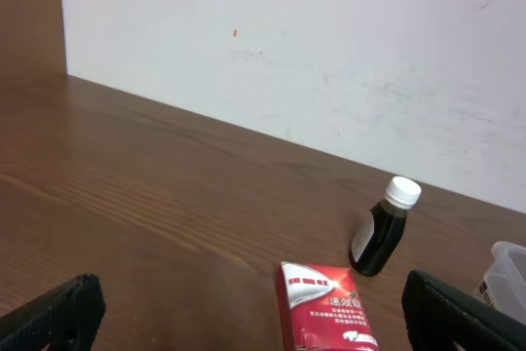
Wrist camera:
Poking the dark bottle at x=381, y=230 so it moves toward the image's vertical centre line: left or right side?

right

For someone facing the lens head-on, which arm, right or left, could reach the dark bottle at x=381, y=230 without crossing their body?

left

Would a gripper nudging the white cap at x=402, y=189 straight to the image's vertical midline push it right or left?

left

